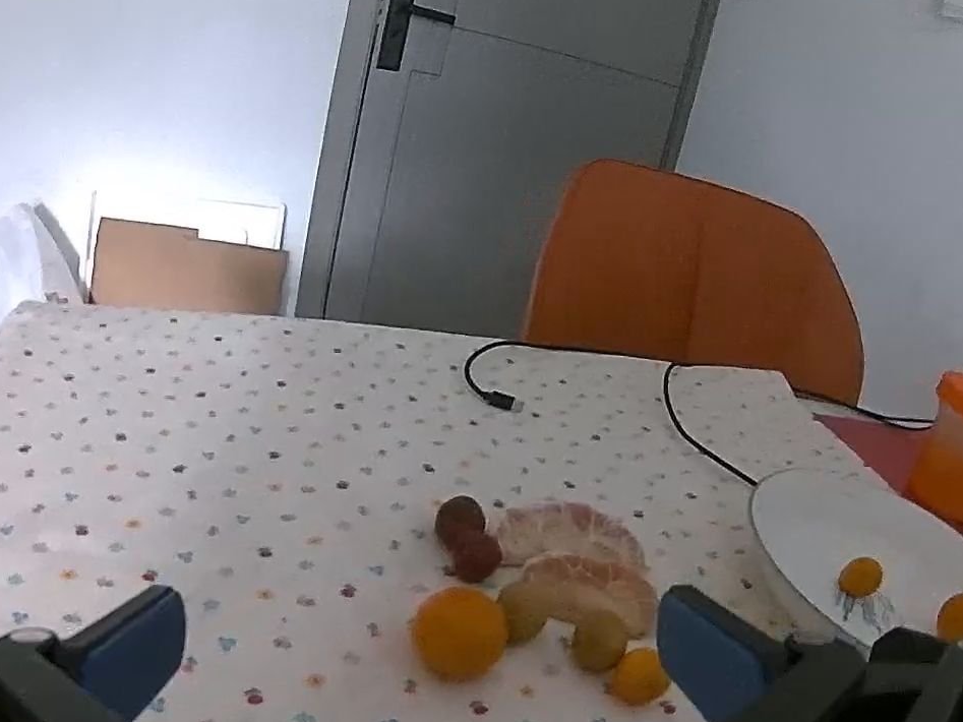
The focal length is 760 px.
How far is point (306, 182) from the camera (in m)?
1.704
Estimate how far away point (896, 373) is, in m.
1.114
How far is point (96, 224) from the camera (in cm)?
159.3
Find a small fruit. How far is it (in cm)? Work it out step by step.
Position in the image: (459, 632)
Edge pixels: (419, 653), (502, 612)
Size in pixels = sqrt((502 - 419)^2 + (653 - 612)^2) = 93 px
True size ≈ 3.7 cm
Depth = focal length * true size / size in pixels = 760 * 3.7 / 93 = 30.2 cm
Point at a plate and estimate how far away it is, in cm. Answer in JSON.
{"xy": [815, 522], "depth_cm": 44.3}
